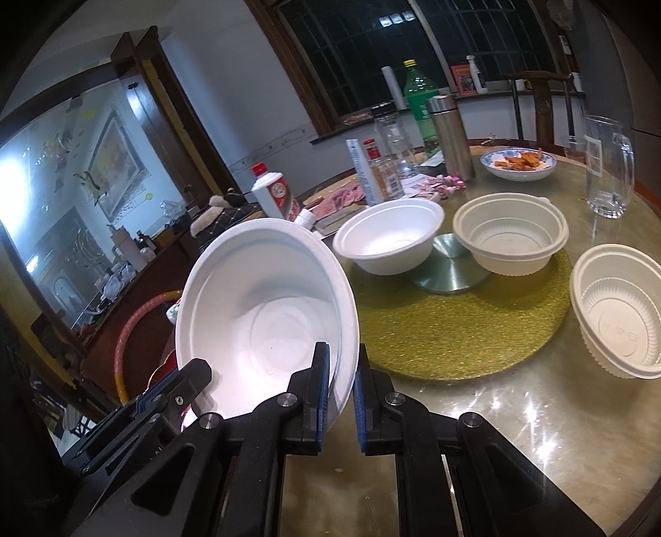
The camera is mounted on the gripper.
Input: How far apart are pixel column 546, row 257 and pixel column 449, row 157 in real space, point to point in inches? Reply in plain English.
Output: Somewhere around 14.2 in.
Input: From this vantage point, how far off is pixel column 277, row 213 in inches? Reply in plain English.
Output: The depth is 20.8 in.
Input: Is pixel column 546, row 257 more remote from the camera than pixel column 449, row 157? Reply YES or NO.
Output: NO.
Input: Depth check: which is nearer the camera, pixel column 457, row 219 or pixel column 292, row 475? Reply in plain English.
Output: That would be pixel column 292, row 475.
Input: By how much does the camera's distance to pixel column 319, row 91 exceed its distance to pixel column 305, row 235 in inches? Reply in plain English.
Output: Roughly 48.7 in.
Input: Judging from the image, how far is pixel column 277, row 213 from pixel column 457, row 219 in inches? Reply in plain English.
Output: The distance is about 15.0 in.
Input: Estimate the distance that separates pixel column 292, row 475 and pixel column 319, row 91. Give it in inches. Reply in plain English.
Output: roughly 74.5 in
